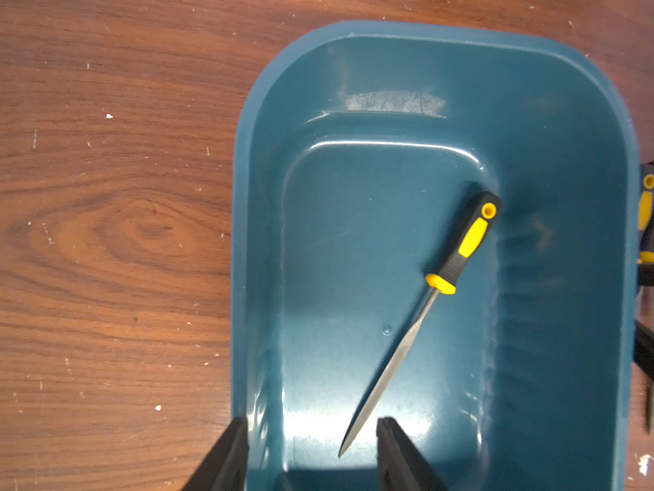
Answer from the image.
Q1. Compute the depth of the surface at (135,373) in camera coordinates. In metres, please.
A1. 0.149m.

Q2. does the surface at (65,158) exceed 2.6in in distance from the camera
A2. Yes.

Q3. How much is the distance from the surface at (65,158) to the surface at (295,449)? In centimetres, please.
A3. 20.6cm.

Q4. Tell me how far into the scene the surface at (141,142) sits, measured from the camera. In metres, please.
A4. 0.156m.

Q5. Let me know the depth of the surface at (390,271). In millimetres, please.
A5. 174mm.

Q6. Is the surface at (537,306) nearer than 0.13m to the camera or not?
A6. No.

